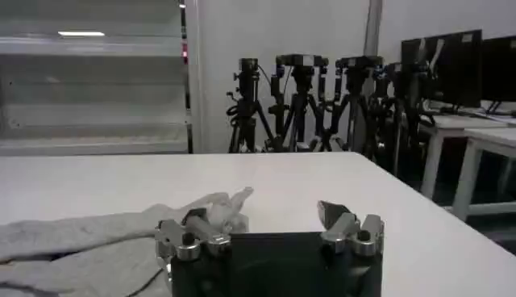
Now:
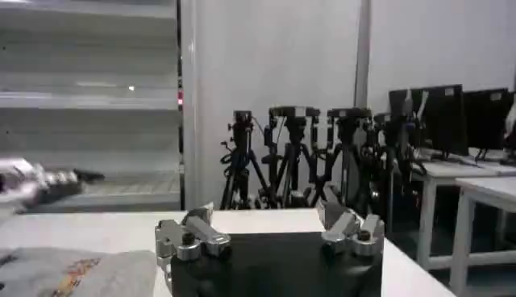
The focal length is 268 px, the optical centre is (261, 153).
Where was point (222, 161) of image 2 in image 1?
[228, 112]
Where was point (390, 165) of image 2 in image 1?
[398, 117]
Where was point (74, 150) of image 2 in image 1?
[79, 102]
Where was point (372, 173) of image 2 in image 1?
[379, 126]
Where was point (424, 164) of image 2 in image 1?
[433, 116]
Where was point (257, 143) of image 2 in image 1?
[263, 93]
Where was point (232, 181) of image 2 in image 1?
[239, 131]
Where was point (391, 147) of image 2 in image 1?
[400, 99]
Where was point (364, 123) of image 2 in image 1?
[373, 72]
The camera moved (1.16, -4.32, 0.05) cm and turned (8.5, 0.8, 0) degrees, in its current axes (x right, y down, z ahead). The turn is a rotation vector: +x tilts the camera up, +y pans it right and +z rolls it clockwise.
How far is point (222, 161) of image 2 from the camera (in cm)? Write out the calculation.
Match in image 1: (228, 112)
Lens distortion: small
With the camera's turn undone = (228, 112) rotated by (-8.5, -0.8, 0) degrees = (225, 152)
Disparity in y = 152 − 161 = -9 px, too small to triangulate
Depth by eye ≈ 142.9 cm
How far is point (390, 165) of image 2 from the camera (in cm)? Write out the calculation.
Match in image 1: (398, 117)
Lens distortion: small
With the camera's turn undone = (398, 117) rotated by (-8.5, -0.8, 0) degrees = (392, 157)
Disparity in y = 157 − 165 = -8 px, too small to triangulate
Depth by eye ≈ 134.5 cm
